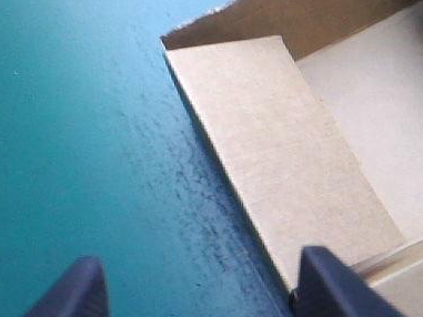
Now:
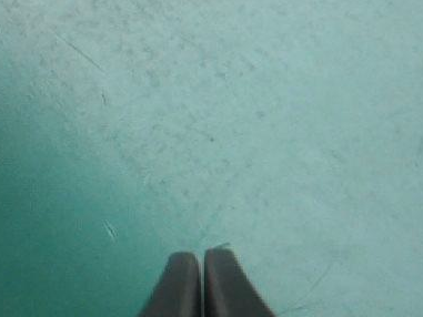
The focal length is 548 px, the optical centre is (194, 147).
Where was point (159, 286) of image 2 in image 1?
on the gripper
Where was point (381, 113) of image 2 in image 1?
out of view
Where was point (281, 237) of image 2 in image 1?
out of view
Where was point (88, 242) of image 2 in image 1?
out of view
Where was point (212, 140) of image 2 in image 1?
out of view
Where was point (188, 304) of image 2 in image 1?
on the gripper
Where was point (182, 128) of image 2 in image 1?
out of view
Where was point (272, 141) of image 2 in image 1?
out of view
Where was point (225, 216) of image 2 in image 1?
out of view
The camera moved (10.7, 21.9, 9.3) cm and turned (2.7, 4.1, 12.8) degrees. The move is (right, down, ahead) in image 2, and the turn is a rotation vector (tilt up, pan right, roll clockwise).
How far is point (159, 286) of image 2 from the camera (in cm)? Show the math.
Match in image 1: it moves with the camera, so can't triangulate
Depth by eye: about 10.0 cm
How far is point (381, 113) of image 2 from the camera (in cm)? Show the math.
Match in image 1: out of view, so can't triangulate
Depth by eye: about 24.4 cm
